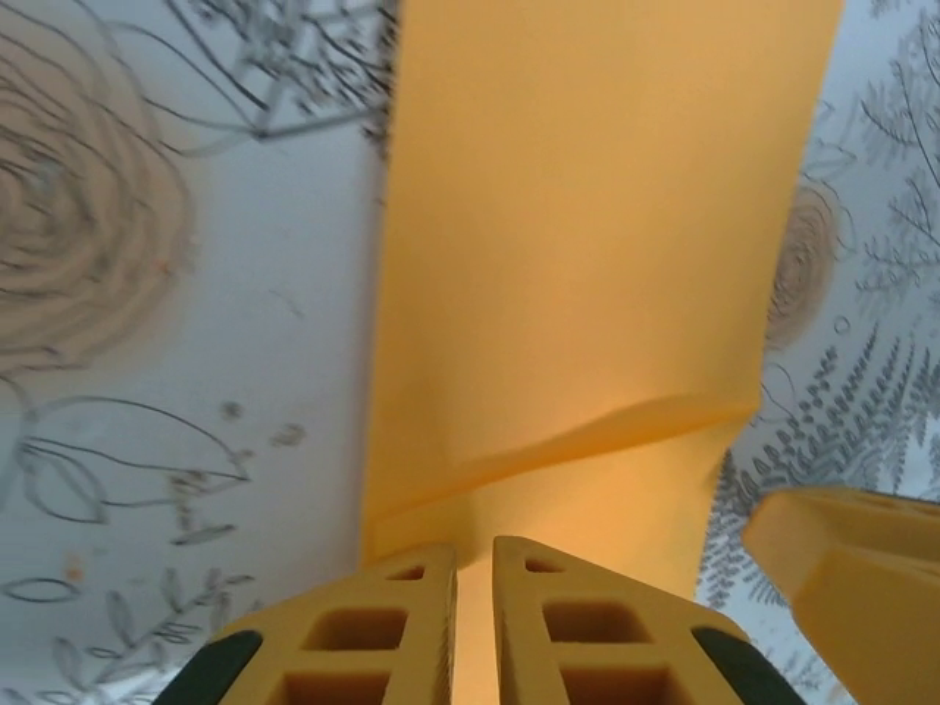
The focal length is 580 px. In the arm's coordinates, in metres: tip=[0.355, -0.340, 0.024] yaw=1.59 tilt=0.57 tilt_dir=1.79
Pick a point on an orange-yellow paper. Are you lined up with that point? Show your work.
Orange-yellow paper: at (592, 179)
Spot straight below the gripper: (442, 532)
Error right in the image ≈ 0.031 m
Error up in the image ≈ 0.058 m
Image right, in the arm's axes = (cos(yaw), sin(yaw)) = (cos(1.59), sin(1.59)) = (-0.019, 1.000)
Image up, in the arm's axes = (-sin(yaw), cos(yaw)) = (-1.000, -0.019)
Move = error right * image right + error up * image up = 0.031 * (-0.019, 1.000) + 0.058 * (-1.000, -0.019) = (-0.059, 0.030) m
New position = tip + move = (0.355, -0.340) + (-0.059, 0.030) = (0.296, -0.310) m
Distance to move = sqrt((-0.059)^2 + 0.030^2) = 0.066 m
Lined up (within 0.02 m)? 0.066 >= 0.02, so no
